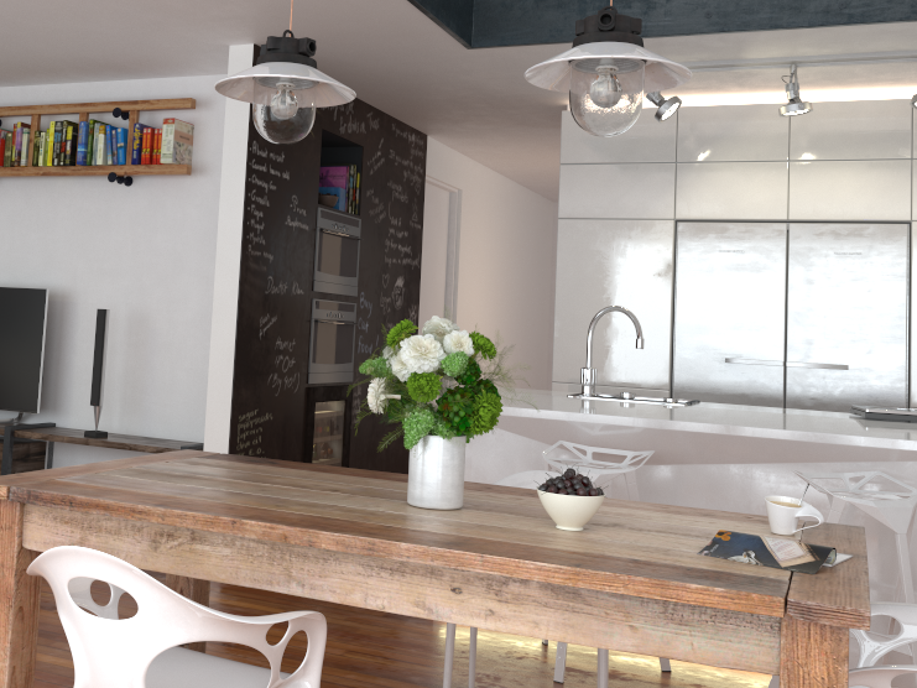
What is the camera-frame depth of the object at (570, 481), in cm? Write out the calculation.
Opposite edges: (538, 486), (603, 491)
True span parallel to the image plane ≈ 14.1 cm
Span in pixels = √((603 − 538)² + (491 − 486)²) = 65 px
Focal length ≈ 1100 px
Depth = focal length × true span / span in pixels = 1100 × 14.1 / 65 = 238.6 cm
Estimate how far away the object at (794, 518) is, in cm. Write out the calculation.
Opposite edges: (767, 515), (822, 515)
True span parallel to the image plane ≈ 12.3 cm
Span in pixels = 822 − 767 = 55 px
Depth = focal length × true span / span in pixels = 1100 × 12.3 / 55 = 246.0 cm
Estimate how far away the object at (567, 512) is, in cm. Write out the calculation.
Opposite edges: (537, 493), (604, 498)
True span parallel to the image plane ≈ 14.4 cm
Span in pixels = √((604 − 537)² + (498 − 493)²) = 67 px
Depth = focal length × true span / span in pixels = 1100 × 14.4 / 67 = 236.4 cm
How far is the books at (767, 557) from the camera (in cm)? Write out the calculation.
Opposite edges: (711, 540), (834, 562)
True span parallel to the image plane ≈ 25.0 cm
Span in pixels = √((834 − 711)² + (562 − 540)²) = 125 px
Depth = focal length × true span / span in pixels = 1100 × 25.0 / 125 = 220.0 cm
